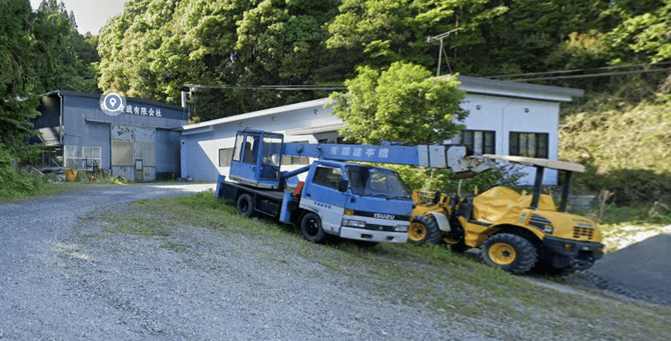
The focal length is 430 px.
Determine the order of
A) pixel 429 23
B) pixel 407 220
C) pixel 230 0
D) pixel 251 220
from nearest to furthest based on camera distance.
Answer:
pixel 407 220 < pixel 251 220 < pixel 429 23 < pixel 230 0

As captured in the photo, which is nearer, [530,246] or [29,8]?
[530,246]

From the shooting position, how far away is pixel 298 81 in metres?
31.7

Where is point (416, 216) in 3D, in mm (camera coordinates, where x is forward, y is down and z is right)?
(10898, 1162, 2046)

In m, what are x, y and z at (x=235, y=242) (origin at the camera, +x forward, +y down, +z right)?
(8.55, 1.42, -1.97)

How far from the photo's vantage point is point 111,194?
1530 cm

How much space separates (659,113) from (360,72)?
46.0 ft

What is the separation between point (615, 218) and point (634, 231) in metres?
1.61

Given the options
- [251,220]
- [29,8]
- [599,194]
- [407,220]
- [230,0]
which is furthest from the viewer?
[230,0]

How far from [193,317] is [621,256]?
10.9 metres

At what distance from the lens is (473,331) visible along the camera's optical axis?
5.20 meters

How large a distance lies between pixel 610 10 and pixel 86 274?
26399 mm

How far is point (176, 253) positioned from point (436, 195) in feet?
21.8

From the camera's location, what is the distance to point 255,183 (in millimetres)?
11961

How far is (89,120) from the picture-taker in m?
26.2

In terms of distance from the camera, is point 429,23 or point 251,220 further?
point 429,23

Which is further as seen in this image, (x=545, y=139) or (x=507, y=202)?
(x=545, y=139)

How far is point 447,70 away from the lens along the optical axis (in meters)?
27.3

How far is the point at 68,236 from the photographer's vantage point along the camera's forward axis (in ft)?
26.0

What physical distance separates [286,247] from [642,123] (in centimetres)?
1877

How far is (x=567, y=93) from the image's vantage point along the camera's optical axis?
18.4 metres

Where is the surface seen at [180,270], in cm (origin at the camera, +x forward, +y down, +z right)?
(642, 149, -230)

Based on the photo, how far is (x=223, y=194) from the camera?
43.1 ft
